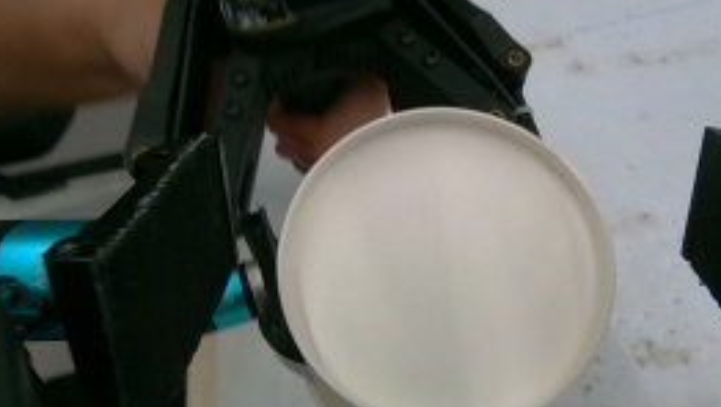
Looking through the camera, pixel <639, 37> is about 396 mm away.
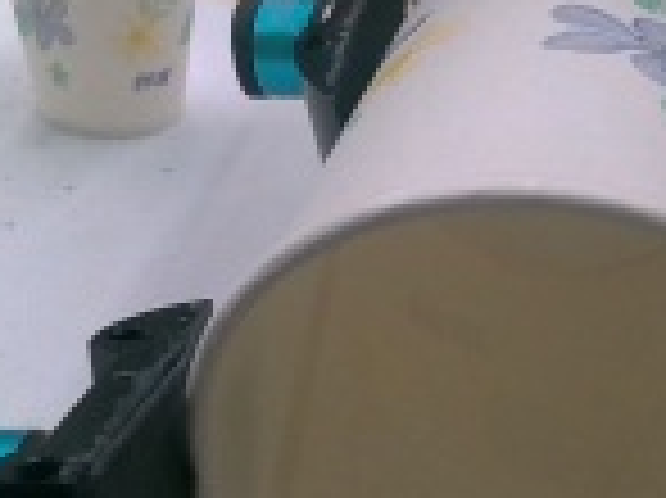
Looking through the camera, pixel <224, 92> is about 408 mm away.
